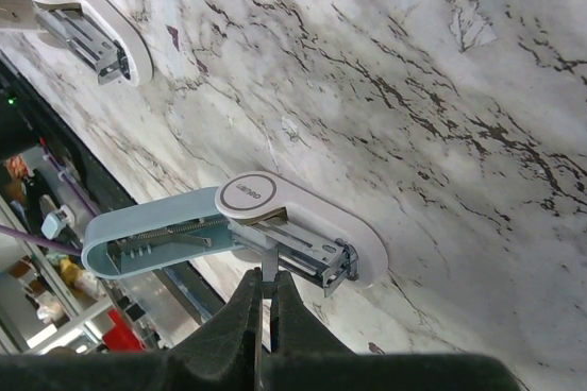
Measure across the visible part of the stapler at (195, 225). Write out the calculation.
Physical size ≈ 10.4 cm
Endpoints: (94, 218), (379, 240)
Size in the image = √((379 − 94)² + (240 − 218)²) = 286 px
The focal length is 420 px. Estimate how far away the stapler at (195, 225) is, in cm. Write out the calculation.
Distance from the camera = focal length × physical size / size in the image = 420 × 10.4 / 286 = 15.3 cm
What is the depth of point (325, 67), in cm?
11.1
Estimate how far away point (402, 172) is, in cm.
11.2
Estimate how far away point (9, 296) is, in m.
2.129
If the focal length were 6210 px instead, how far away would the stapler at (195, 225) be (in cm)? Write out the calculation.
Distance from the camera = focal length × physical size / size in the image = 6210 × 10.4 / 286 = 225.8 cm
